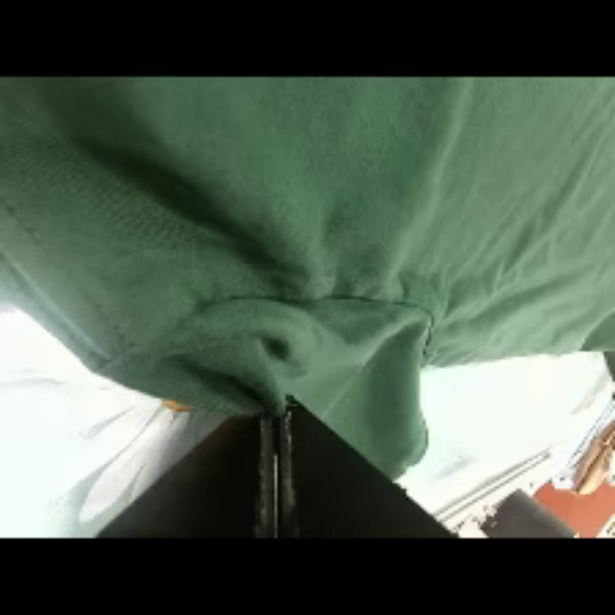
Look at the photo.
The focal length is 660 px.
How far back from the lens is the spot at pixel (575,429)? 0.870 m
Tell me how far it is between the spot at pixel (91,404) and the spot at pixel (490,404). 0.374 m
Estimate the distance between the camera and the spot at pixel (174,424). 0.215 m
